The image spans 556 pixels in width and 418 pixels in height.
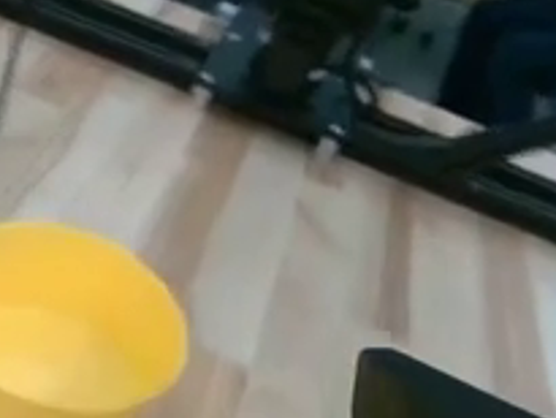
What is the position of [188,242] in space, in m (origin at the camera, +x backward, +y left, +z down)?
(-0.539, 0.056, 0.021)

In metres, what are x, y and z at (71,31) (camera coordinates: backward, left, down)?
(-0.711, 0.170, -0.147)

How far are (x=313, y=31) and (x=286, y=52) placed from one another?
2.6 cm

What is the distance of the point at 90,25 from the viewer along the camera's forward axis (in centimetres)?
72.1

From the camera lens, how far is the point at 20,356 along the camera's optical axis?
400mm

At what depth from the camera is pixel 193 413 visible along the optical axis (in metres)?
0.42

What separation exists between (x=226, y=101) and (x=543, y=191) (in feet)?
0.88

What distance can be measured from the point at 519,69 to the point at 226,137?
165.3 cm

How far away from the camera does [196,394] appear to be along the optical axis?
0.43m

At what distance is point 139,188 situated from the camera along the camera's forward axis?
0.57m

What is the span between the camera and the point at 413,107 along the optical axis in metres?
0.86

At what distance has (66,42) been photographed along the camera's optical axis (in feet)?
2.33

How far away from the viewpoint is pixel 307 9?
684 millimetres

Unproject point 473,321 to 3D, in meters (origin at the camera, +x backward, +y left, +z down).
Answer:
(-0.593, -0.120, 0.072)

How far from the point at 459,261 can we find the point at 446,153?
0.343 feet

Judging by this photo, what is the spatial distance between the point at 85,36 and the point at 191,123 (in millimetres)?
125

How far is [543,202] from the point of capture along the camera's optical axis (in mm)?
752

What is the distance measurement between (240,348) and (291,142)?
0.27m
